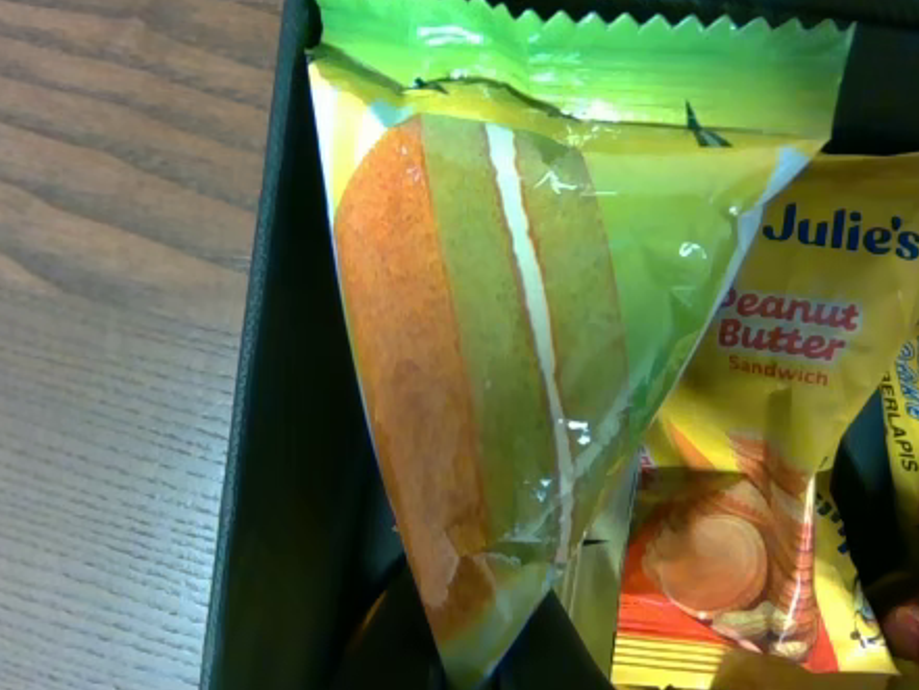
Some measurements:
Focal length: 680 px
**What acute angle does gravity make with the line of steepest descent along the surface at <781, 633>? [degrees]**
74 degrees

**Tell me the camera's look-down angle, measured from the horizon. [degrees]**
79 degrees

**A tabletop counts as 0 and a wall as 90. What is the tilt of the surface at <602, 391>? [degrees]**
20 degrees

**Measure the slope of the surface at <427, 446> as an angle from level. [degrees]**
7 degrees

